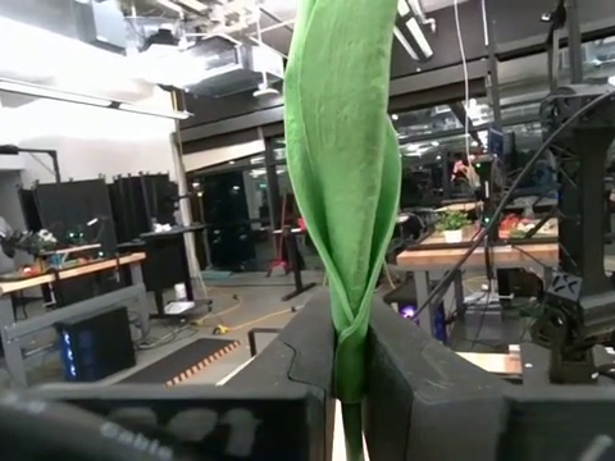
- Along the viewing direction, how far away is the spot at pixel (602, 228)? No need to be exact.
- Approx. 50 centimeters.
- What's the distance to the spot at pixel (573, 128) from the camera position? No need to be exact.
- Approx. 47 centimeters.
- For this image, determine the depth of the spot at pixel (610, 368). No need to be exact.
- Approx. 53 centimeters.
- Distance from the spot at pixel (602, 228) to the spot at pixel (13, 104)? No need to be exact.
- Approx. 507 centimeters.
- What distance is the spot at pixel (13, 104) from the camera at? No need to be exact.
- Approx. 413 centimeters.
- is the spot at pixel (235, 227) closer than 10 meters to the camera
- Yes.
